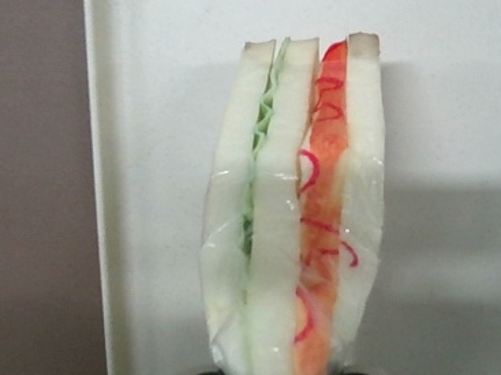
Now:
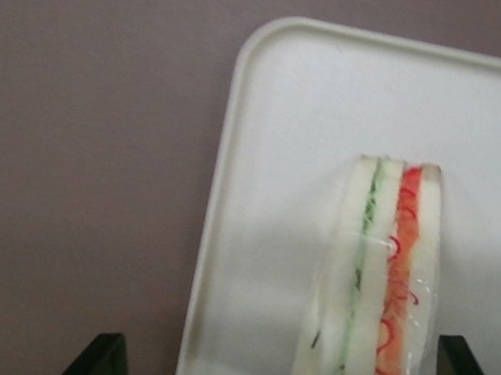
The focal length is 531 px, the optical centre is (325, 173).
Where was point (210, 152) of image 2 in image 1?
[83, 92]
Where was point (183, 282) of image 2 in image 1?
[92, 268]
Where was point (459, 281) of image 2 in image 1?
[443, 193]
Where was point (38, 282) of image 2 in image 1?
out of view
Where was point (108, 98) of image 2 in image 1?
out of view
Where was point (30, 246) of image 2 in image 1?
out of view
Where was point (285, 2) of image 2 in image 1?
out of view
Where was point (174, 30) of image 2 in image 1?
out of view
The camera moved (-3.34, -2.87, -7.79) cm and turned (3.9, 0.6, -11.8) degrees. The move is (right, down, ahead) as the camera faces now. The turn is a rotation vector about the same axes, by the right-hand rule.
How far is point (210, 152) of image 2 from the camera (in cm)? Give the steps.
In image 1: (83, 92)
Lens distortion: small
Corrected for the turn = (83, 92) rotated by (-3.9, -0.6, 11.8) degrees = (97, 80)
Parallax in x = 97 - 210 = -113 px
Pixels from centre = 97 - 325 = -228 px
Depth = (focal length × move right - pixels from centre × move ahead) / parallax = (531 × (-3.34) - (-228) × (-7.79)) / (-113) = (-1773.54 - 1776.12) / (-113) = -3549.66 / (-113) = 31.4 cm
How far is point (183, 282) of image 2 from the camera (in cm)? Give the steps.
In image 1: (92, 268)
Lens distortion: small
Corrected for the turn = (92, 268) rotated by (-3.9, -0.6, 11.8) degrees = (64, 255)
Parallax in x = 64 - 183 = -119 px
Pixels from centre = 64 - 325 = -261 px
Depth = (focal length × move right - pixels from centre × move ahead) / parallax = (531 × (-3.34) - (-261) × (-7.79)) / (-119) = (-1773.54 - 2033.19) / (-119) = -3806.73 / (-119) = 32.0 cm
